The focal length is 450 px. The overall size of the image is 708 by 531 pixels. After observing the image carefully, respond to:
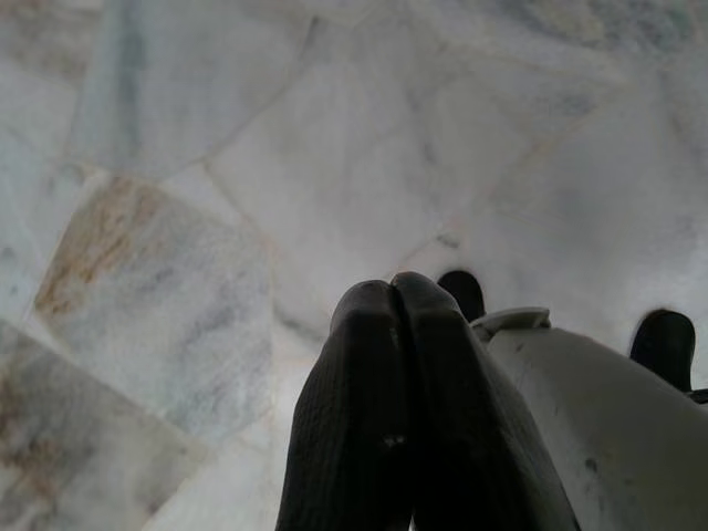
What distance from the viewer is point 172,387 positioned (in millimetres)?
704

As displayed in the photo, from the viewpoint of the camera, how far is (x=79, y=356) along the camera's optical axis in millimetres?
726

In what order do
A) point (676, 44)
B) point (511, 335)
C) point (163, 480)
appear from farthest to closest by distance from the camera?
point (163, 480), point (676, 44), point (511, 335)

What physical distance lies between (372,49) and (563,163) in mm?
319

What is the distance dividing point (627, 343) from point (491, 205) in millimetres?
265

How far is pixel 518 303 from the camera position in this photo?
0.63 metres

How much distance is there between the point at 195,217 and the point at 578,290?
1.875 feet

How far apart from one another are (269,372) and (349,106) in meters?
0.41

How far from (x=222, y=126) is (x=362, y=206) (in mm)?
249

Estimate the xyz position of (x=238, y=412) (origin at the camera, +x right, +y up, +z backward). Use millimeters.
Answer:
(-184, -225, -690)

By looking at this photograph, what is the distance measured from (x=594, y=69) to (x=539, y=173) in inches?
6.36

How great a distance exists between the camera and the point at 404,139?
0.65 m

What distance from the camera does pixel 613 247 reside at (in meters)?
0.61

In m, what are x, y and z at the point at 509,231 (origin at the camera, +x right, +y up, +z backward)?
(0.212, 0.048, -0.629)

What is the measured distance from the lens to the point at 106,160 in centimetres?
71.6

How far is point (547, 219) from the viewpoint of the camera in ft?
2.04

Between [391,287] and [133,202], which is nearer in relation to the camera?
[391,287]

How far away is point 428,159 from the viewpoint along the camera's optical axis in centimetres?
64.4

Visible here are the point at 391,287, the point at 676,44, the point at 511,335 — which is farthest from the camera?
the point at 676,44

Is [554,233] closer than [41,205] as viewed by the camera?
Yes

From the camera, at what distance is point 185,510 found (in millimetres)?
705

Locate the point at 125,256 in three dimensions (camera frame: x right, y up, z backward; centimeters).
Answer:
(-37.1, 1.6, -71.3)

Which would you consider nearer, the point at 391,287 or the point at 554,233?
the point at 391,287
